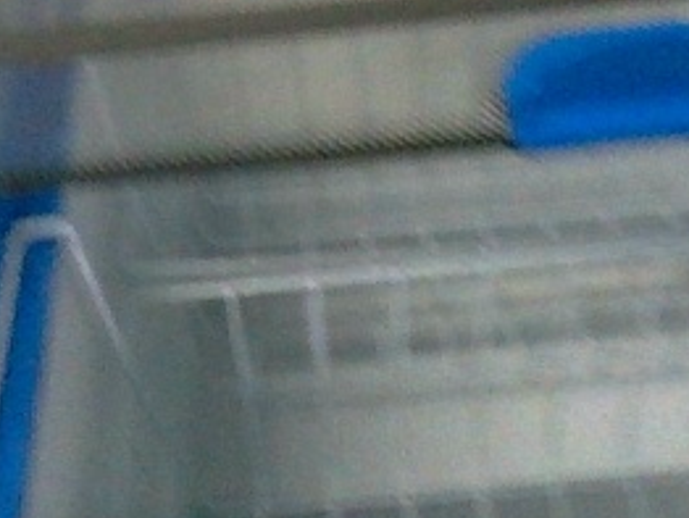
Where along the depth axis is the spot at (548, 51), counting from the camera? Answer in a sentence.
The camera is 0.312m from the spot at (548, 51).
Is the gap between the camera and the spot at (603, 127) smaller than 0.72m? (yes/no)
Yes
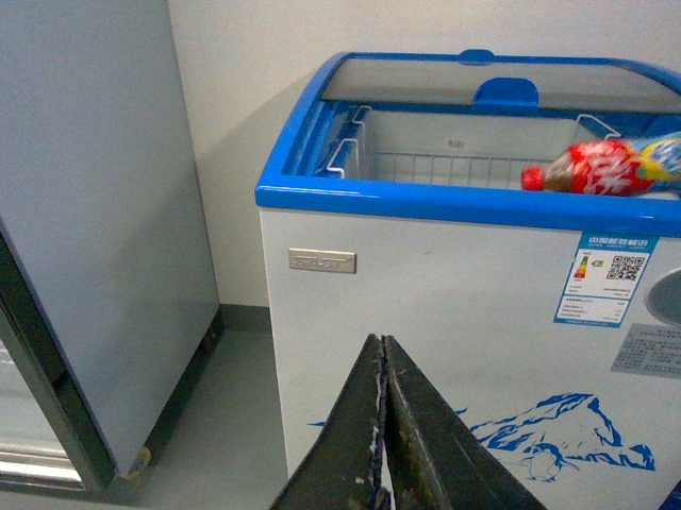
Where along the depth axis is the spot at (445, 418), counting from the camera? Answer in a sentence.
The camera is 0.072m from the spot at (445, 418).
Is the gap between the camera and the spot at (551, 409) smaller than 0.7m? (yes/no)
Yes
